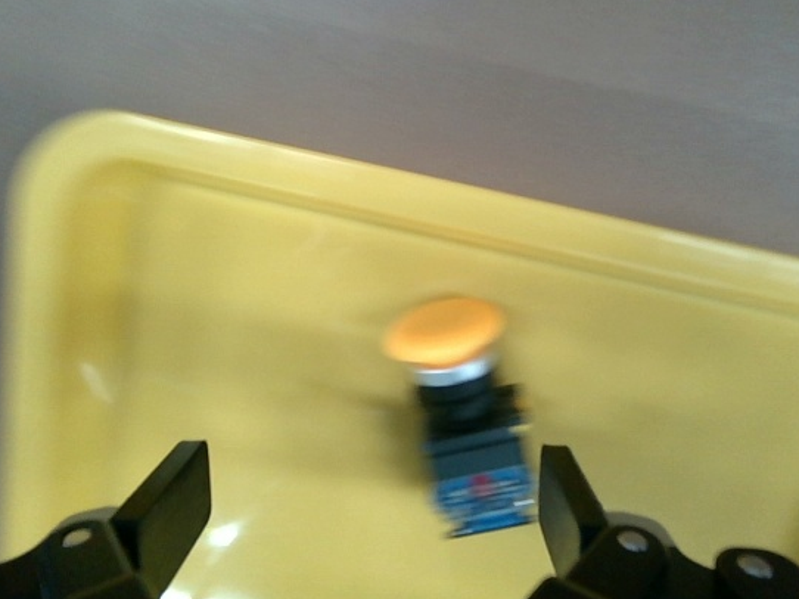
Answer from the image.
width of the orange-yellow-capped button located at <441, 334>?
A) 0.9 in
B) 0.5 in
A
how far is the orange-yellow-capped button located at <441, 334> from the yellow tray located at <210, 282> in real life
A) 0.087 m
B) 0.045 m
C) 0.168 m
A
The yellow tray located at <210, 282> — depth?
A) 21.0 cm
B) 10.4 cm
A
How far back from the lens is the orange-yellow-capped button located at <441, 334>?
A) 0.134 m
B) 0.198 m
B
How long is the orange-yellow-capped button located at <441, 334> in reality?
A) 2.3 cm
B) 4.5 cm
B
